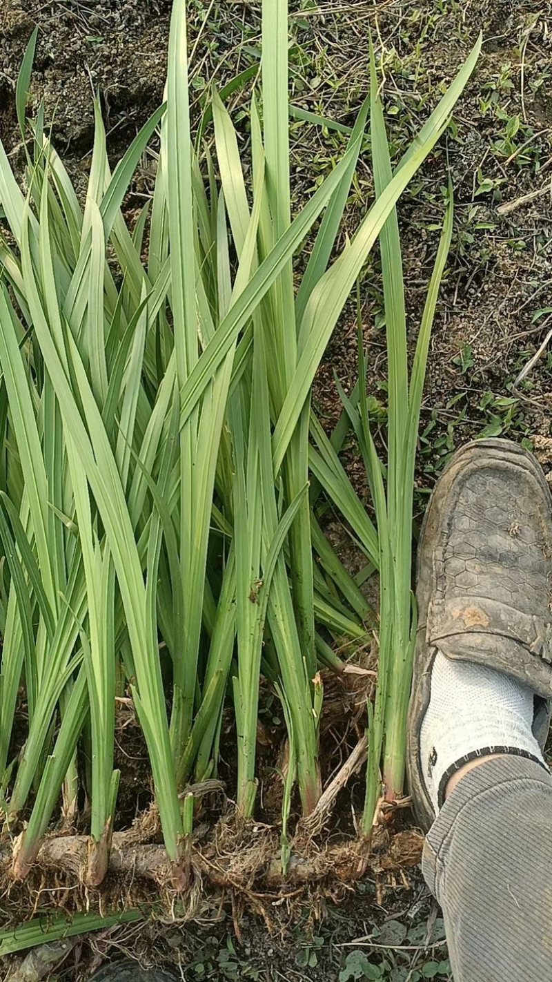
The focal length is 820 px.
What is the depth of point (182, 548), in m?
0.526
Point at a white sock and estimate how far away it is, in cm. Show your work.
Position in the image: (472, 718)
Endpoints: (421, 761), (514, 681)
Span in the image = sqrt((514 - 421)**2 + (761 - 681)**2) = 123 px
Physical span ~ 8.7 cm
Distance from the camera = focal length * physical span / span in the image = 820 * 8.7 / 123 = 58.0 cm
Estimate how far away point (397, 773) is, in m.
0.556
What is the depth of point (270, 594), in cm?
53.7
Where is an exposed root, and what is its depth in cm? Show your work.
Position in the image: (333, 791)
Endpoints: (305, 833), (366, 737)
Span in the image = sqrt((366 - 305)**2 + (833 - 737)**2) = 114 px
Physical span ~ 7.7 cm
Distance from the camera = focal length * physical span / span in the image = 820 * 7.7 / 114 = 55.4 cm
